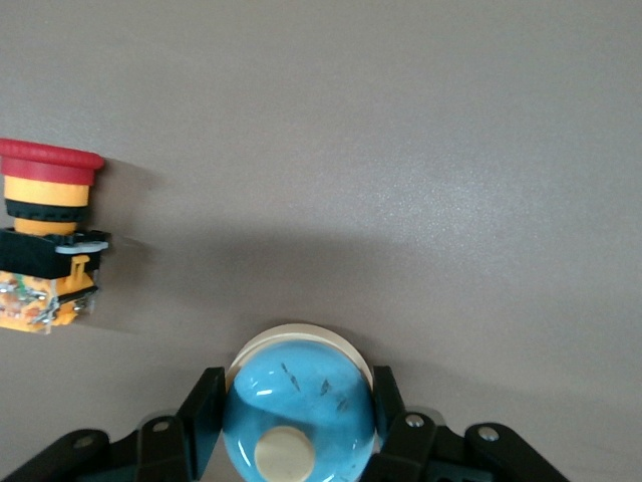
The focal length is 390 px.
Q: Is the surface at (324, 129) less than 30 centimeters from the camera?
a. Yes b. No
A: a. Yes
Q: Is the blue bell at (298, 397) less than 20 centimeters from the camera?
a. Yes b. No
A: a. Yes
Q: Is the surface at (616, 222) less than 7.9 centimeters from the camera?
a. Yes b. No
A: b. No
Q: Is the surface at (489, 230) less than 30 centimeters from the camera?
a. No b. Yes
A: b. Yes
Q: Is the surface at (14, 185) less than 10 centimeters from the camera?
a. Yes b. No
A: b. No
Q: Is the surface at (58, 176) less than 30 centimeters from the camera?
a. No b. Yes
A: b. Yes
